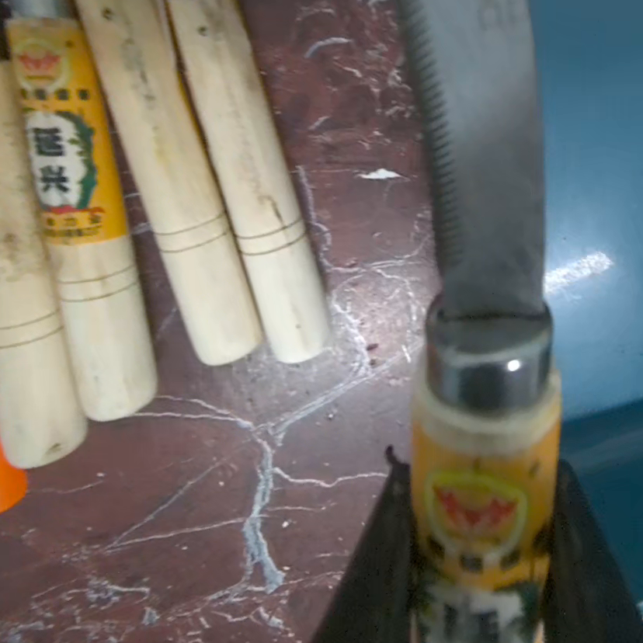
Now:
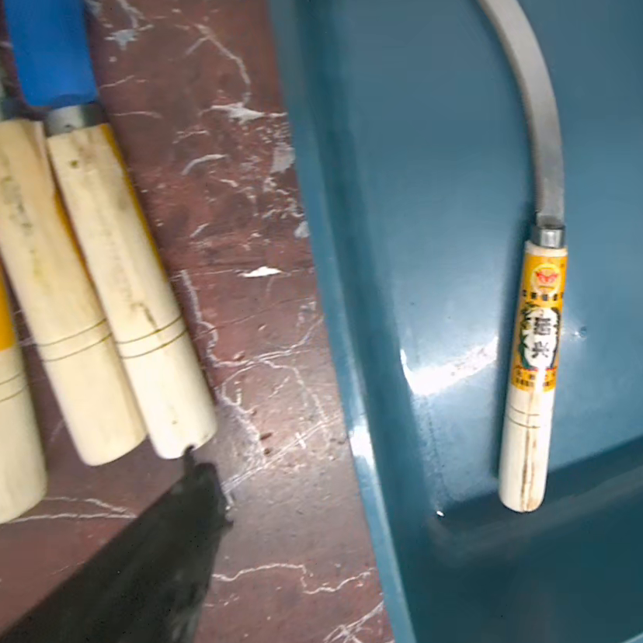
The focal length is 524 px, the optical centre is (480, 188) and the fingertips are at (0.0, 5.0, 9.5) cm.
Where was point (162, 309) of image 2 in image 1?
[288, 205]
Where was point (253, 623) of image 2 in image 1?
[348, 527]
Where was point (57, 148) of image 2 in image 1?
[182, 11]
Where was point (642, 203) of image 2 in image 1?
out of view
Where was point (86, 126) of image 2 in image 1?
out of view
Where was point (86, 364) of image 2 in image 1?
[208, 258]
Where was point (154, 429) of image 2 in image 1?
[274, 332]
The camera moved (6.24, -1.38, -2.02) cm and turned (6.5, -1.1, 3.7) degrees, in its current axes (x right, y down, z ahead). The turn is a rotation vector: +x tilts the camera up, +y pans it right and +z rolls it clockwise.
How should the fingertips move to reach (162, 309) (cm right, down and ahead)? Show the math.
Match in image 1: (288, 205)
Lens distortion: small
Without the rotation = (288, 205) rotated by (-6.5, 1.1, -3.7) degrees = (301, 277)
Shift in x = 301 - 162 = 139 px
Pixels from centre = 301 - 480 = -179 px
Depth = (focal length * move right - pixels from centre * move ahead) / shift = (524 * 6.24 - (-179) * (-2.02)) / 139 = (3269.76 - 361.58) / 139 = 2908.18 / 139 = 20.9 cm
Right of the camera ~ -12.7 cm
Down from the camera ~ 4.5 cm
Offset = (right, down, depth) - fingertips = (-12.7, 4.5, 20.9) - (0.0, 5.0, 9.5) = (-12.7, -0.5, 11.4) cm
If I closed now, would that point be between the fingertips? no
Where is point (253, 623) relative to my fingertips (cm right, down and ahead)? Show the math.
Match in image 1: (348, 527)
Lens distortion: small
Without the rotation = (348, 527) rotated by (-6.5, 1.1, -3.7) degrees = (374, 625)
Shift in x = 374 - 253 = 121 px
Pixels from centre = 374 - 480 = -106 px
Depth = (focal length * move right - pixels from centre * move ahead) / shift = (524 * 6.24 - (-106) * (-2.02)) / 121 = (3269.76 - 214.12) / 121 = 3055.64 / 121 = 25.3 cm
Right of the camera ~ -11.0 cm
Down from the camera ~ 19.7 cm
Offset = (right, down, depth) - fingertips = (-11.0, 19.7, 25.3) - (0.0, 5.0, 9.5) = (-11.0, 14.7, 15.8) cm
If I closed now, would that point be between the fingertips? no
